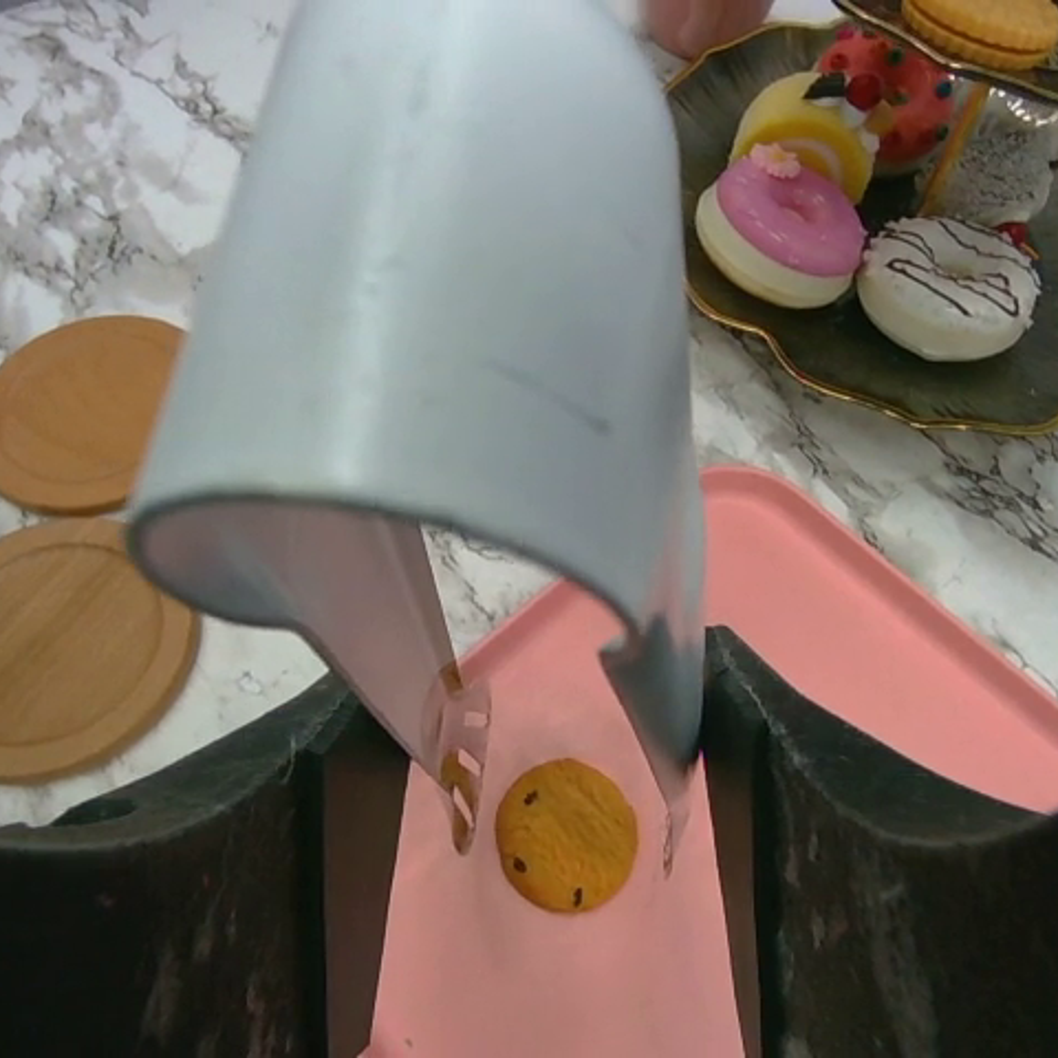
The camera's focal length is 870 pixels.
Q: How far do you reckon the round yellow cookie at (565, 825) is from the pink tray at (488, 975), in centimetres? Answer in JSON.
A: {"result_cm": 4.6}
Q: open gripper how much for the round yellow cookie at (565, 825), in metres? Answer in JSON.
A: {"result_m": 0.041}
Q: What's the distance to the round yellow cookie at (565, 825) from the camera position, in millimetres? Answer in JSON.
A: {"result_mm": 256}
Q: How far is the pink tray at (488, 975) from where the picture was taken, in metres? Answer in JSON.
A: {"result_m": 0.241}
